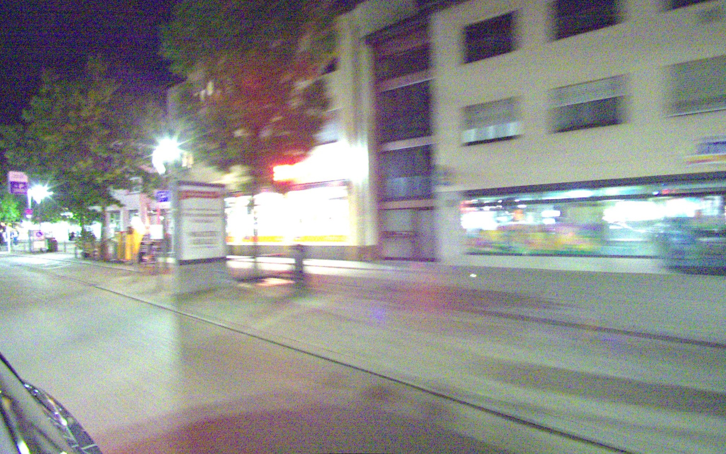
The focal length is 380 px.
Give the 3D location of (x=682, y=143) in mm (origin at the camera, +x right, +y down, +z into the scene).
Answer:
(8507, -2100, 9872)

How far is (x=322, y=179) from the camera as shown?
55.0ft

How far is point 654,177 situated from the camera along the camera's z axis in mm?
10191

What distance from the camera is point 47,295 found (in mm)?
9444

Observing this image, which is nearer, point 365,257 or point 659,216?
point 659,216

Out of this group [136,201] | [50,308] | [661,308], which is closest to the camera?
[661,308]

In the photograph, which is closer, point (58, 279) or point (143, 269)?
point (58, 279)

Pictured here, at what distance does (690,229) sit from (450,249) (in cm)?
941

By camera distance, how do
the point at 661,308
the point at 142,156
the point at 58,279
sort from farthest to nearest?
the point at 142,156, the point at 58,279, the point at 661,308

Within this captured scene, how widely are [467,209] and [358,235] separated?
4.65 m

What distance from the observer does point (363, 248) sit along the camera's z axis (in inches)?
612

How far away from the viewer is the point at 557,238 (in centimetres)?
1159

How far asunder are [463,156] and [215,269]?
29.0ft

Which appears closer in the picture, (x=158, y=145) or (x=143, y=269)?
(x=143, y=269)

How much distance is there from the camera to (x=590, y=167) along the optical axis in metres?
11.0

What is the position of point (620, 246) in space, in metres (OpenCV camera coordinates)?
(7.72, 0.60, 11.06)

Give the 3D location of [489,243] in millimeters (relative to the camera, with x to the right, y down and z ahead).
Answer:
(4459, 595, 12747)

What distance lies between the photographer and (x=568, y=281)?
9.60 m

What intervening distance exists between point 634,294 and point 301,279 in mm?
7469

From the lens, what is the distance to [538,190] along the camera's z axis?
1175 cm

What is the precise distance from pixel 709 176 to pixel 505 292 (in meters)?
6.23

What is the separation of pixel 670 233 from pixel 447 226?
647cm

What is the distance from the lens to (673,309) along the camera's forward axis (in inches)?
252
